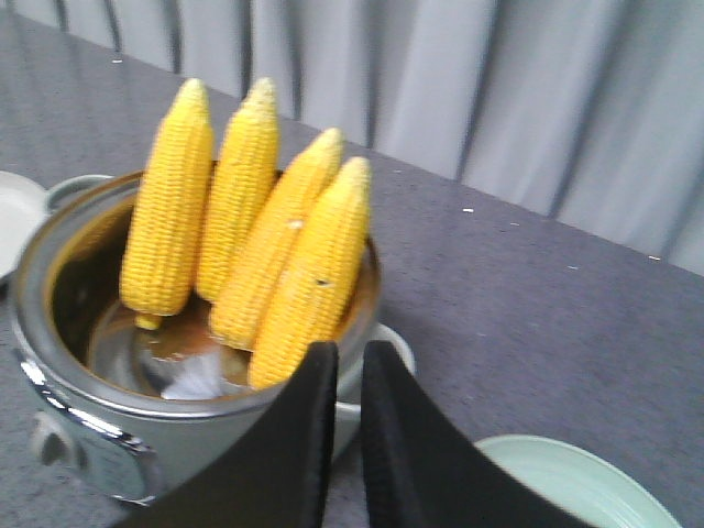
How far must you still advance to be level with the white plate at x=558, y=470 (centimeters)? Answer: 21.3 centimeters
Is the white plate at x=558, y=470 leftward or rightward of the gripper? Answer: right
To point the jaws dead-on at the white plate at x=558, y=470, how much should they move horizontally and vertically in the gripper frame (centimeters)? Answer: right 15.3 centimeters, down 22.7 centimeters
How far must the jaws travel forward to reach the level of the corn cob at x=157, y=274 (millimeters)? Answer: 265 millimeters
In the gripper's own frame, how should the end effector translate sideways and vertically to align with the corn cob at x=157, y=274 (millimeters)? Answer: left 139 millimeters, down 91 millimeters
